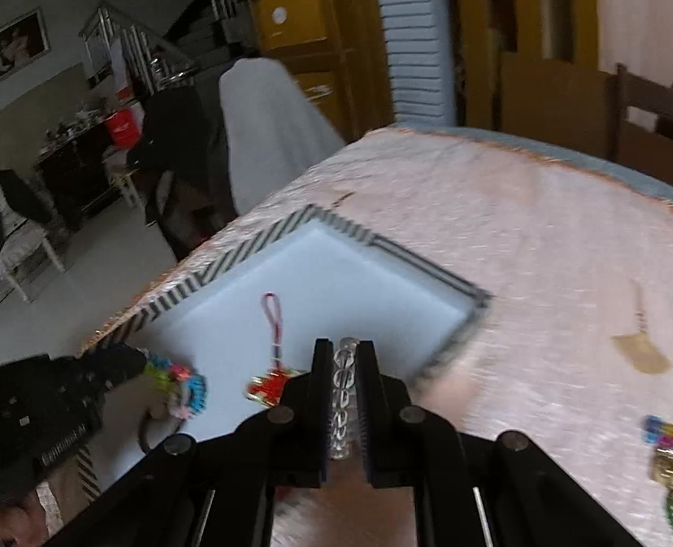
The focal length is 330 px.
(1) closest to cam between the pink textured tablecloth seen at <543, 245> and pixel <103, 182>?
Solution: The pink textured tablecloth seen at <543, 245>.
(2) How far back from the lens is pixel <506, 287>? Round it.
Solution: 28 cm.
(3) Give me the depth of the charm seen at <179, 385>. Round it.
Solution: 25 cm.
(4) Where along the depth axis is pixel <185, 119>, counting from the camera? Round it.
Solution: 82 cm.
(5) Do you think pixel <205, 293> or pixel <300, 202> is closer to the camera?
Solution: Pixel <205, 293>.
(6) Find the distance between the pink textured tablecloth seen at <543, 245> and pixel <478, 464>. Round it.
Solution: 32 cm.
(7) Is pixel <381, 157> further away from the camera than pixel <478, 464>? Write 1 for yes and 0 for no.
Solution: 1
